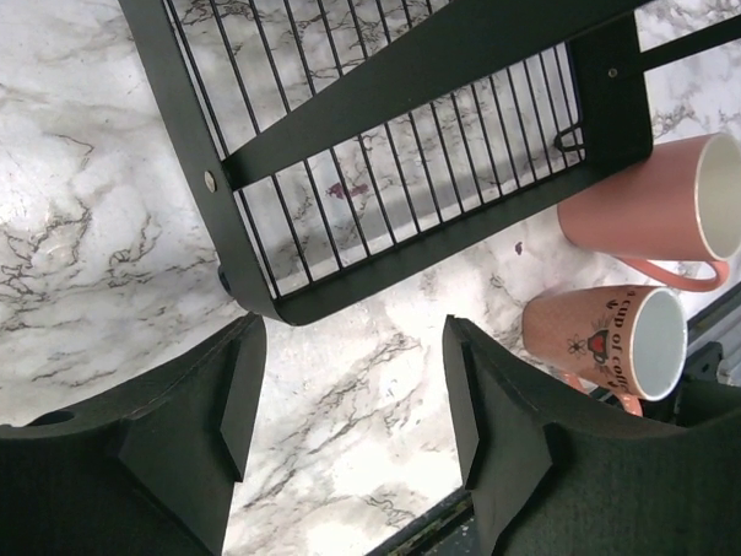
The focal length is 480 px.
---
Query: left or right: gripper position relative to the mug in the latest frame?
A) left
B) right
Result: A
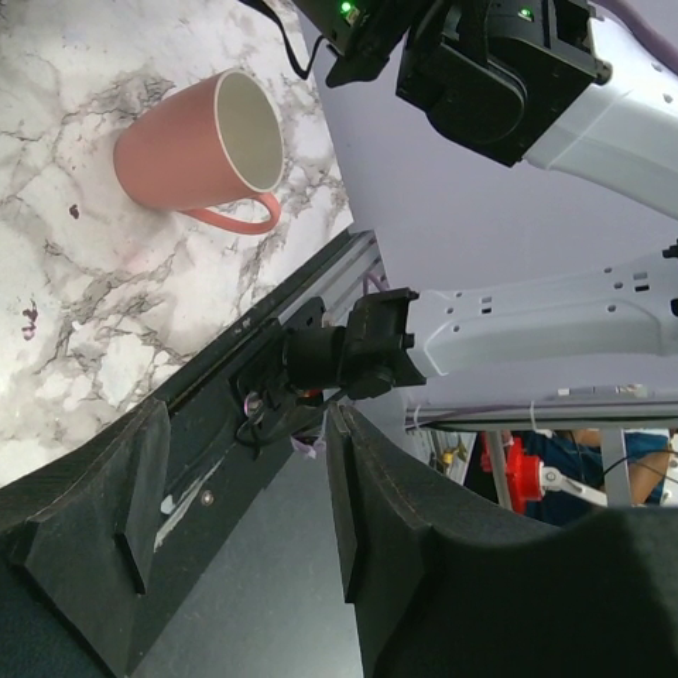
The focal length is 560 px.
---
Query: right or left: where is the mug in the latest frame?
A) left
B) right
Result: A
